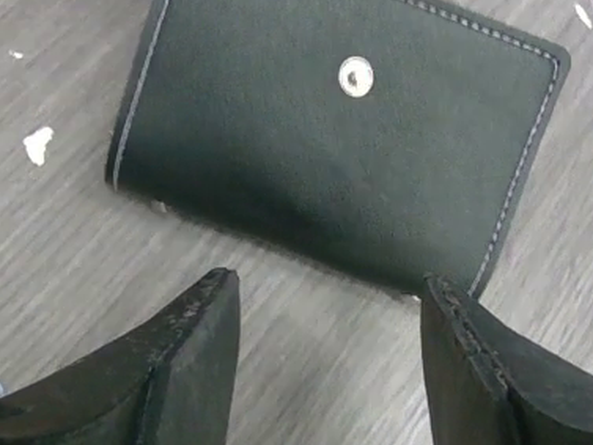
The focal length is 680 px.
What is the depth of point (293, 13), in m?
0.169
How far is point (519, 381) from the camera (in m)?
0.085
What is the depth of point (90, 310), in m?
0.177
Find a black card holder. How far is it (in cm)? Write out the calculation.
Location: (337, 107)
Edge pixels: (142, 39), (523, 183)
Apparent size = √((523 - 142)² + (183 - 39)²) = 407 px
True size ≈ 10.4 cm
Distance from the camera = focal length · true size / apparent size = 680 · 10.4 / 407 = 17.4 cm
